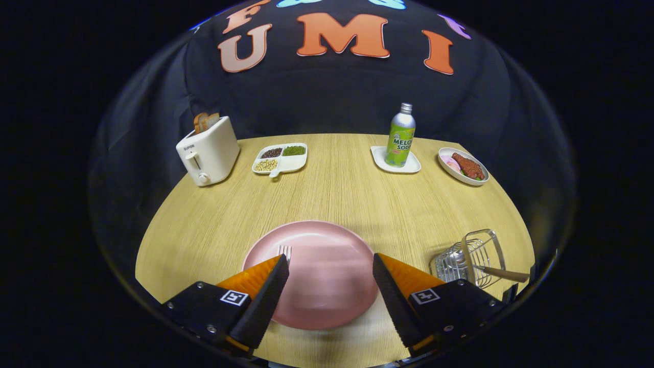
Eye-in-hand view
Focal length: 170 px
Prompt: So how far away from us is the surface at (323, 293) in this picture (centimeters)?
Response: The depth is 20.0 centimeters.

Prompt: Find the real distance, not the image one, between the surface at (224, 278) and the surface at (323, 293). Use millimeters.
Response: approx 176 millimeters

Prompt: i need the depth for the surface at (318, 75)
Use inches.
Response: Depth: 20.1 inches.

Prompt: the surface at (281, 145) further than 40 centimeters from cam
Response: yes

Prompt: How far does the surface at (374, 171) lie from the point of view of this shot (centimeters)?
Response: I'd say 43.6 centimeters.

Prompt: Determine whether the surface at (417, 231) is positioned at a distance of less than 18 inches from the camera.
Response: yes

